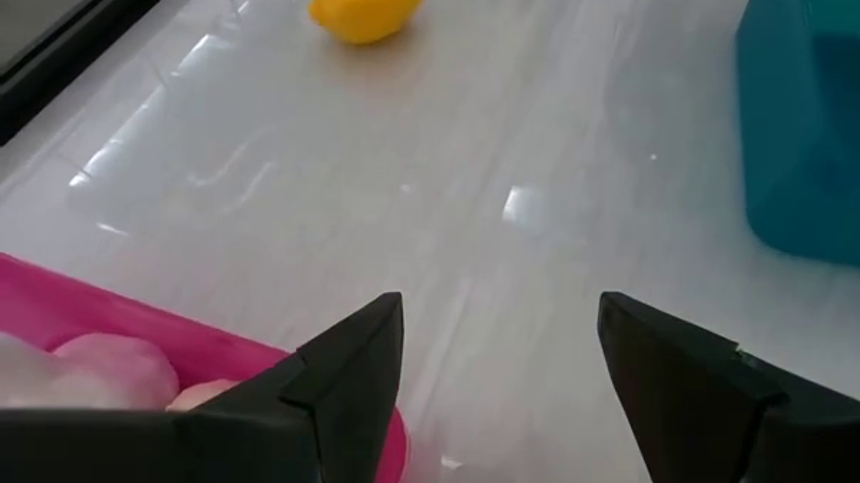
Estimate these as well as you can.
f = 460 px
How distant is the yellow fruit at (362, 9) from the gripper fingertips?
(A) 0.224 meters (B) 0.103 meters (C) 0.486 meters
A
